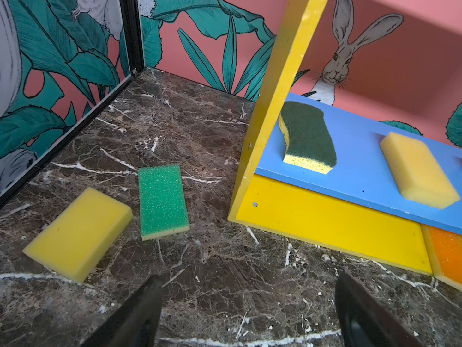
[request] What's the z-distance of the point at (347, 4) from the camera in millimetres?
[reply] Approximately 438mm.
[request] What's the z-distance of the bright green sponge near (162, 201) from the camera in millimetres?
[reply] Approximately 353mm.
[request] What's the z-distance of the yellow sponge near (80, 231) from the camera in millimetres?
[reply] Approximately 297mm.
